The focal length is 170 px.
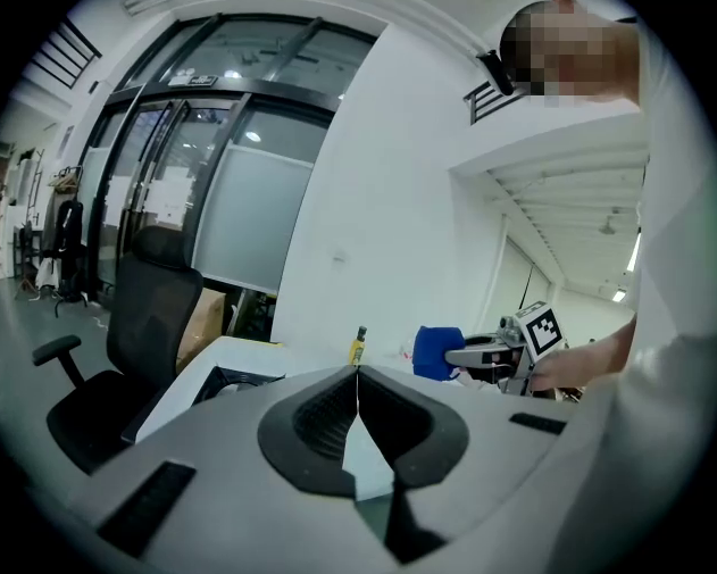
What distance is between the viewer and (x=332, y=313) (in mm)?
1323

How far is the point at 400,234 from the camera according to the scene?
137.5cm

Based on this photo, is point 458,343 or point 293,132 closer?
point 458,343

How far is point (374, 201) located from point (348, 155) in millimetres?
424

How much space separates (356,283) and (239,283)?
1.07 metres

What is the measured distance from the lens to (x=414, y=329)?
1.60 meters

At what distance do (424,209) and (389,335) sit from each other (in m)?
1.19

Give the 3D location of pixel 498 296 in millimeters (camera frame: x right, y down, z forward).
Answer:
(2146, 146, 2218)

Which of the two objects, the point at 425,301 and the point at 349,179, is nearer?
the point at 349,179

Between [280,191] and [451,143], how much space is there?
5.901ft

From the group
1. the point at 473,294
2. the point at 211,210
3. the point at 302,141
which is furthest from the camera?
the point at 473,294

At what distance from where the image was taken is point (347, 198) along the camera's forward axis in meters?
1.20

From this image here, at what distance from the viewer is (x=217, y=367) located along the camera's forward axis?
0.36 meters

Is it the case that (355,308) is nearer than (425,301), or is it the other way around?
(355,308)

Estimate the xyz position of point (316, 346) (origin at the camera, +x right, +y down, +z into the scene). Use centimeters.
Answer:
(-34.0, 48.2, 132.9)

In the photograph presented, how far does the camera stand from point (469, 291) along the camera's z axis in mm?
1770

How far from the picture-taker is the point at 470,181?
1509 mm

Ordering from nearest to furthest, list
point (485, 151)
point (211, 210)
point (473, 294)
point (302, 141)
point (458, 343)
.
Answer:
point (458, 343), point (485, 151), point (211, 210), point (302, 141), point (473, 294)

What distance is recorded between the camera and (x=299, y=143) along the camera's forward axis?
4.242 ft

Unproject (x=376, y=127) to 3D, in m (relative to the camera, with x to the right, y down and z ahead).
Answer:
(0.158, -1.340, 1.126)

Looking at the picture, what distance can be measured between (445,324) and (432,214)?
1.15 m

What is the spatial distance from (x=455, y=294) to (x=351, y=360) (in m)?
1.48

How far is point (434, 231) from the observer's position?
4.826 feet
